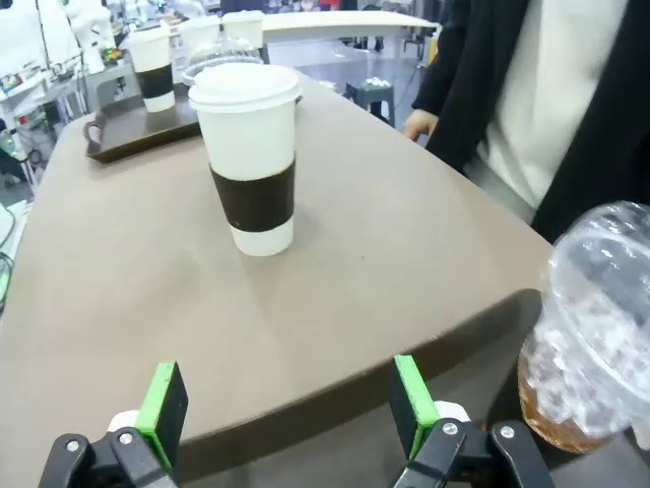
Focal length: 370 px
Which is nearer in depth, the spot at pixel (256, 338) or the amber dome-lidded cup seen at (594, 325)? the amber dome-lidded cup seen at (594, 325)
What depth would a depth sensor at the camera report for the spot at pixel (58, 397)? approx. 9.1 inches
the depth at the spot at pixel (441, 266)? approx. 13.4 inches
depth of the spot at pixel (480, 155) approx. 21.5 inches
